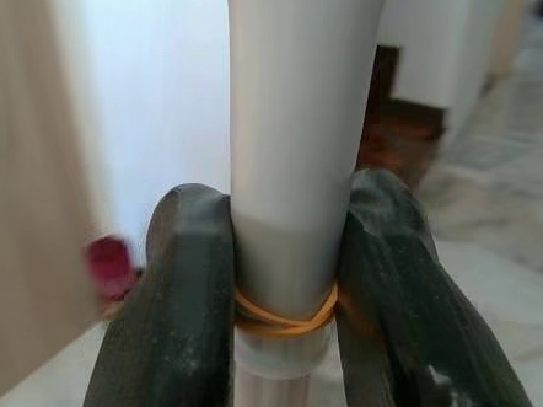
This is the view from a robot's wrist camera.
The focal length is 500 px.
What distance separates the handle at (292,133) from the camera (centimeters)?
7.1 centimeters.
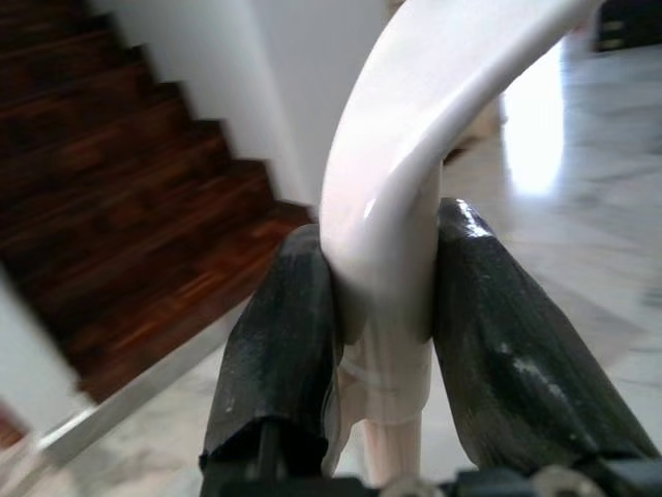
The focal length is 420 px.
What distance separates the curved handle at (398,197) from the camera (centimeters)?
6.2 centimeters.
